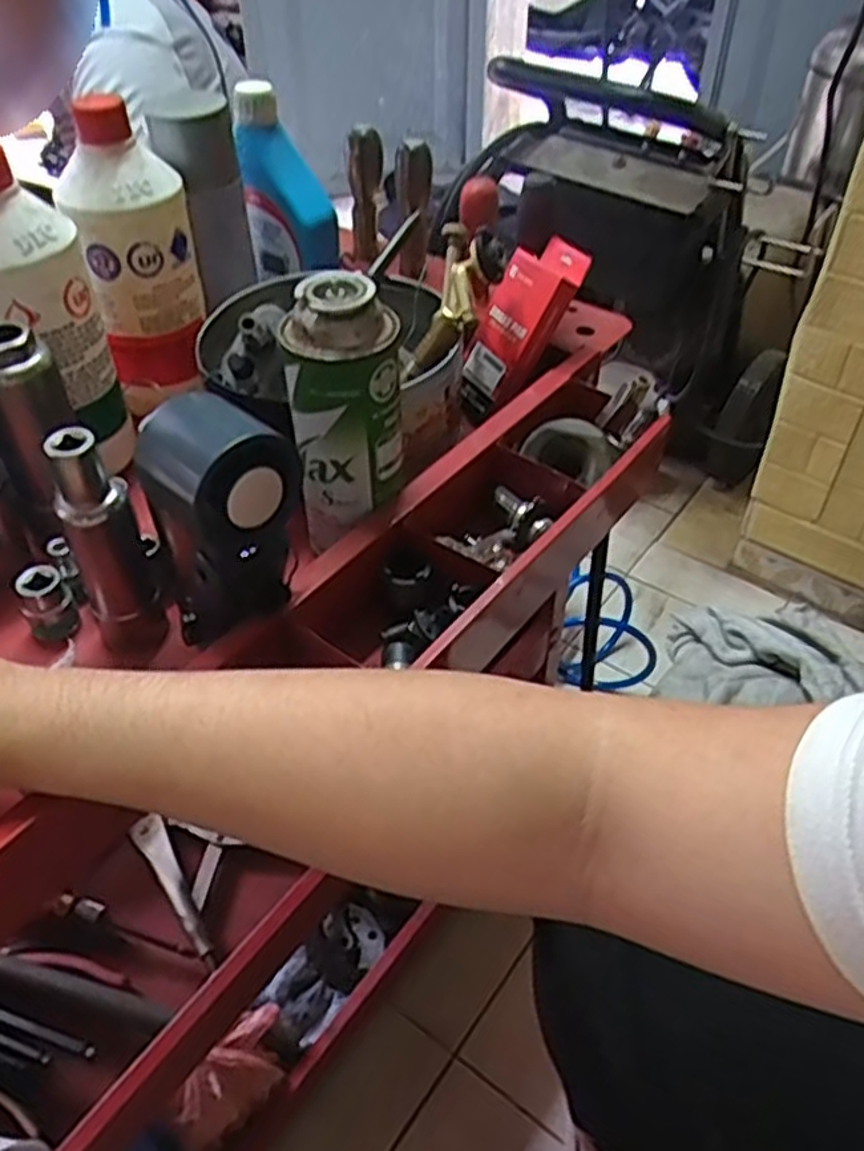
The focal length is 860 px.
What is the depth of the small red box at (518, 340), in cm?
66.2
